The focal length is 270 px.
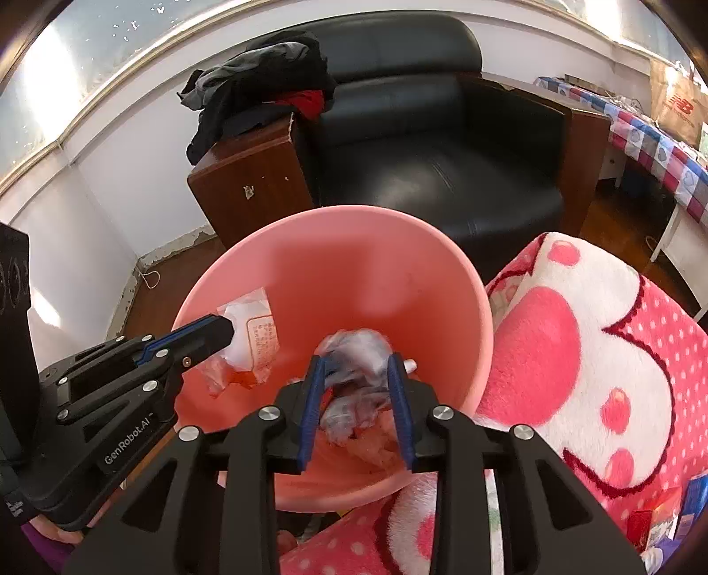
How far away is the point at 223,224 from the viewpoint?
1.378 feet

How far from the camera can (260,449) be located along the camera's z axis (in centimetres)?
6.2

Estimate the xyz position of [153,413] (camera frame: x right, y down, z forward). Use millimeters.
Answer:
(-76, 46, 75)

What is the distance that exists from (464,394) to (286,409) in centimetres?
8.4

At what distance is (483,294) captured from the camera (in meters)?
0.145

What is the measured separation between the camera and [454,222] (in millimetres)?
484

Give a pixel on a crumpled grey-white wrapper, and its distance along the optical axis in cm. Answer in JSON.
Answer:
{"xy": [354, 381], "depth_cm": 12.5}

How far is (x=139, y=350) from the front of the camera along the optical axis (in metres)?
0.113

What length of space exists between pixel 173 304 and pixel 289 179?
0.965 metres

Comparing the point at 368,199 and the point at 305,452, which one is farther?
the point at 368,199

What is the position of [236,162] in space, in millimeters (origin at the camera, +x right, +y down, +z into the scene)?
(-178, -192, 347)

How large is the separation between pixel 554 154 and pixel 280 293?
2.053 feet

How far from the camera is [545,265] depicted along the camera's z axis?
17.8 cm

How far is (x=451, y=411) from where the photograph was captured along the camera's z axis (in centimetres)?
7.9

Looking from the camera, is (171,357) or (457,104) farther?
(457,104)

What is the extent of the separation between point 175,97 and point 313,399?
49.30 inches

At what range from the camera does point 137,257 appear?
1219mm

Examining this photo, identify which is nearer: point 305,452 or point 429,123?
point 305,452
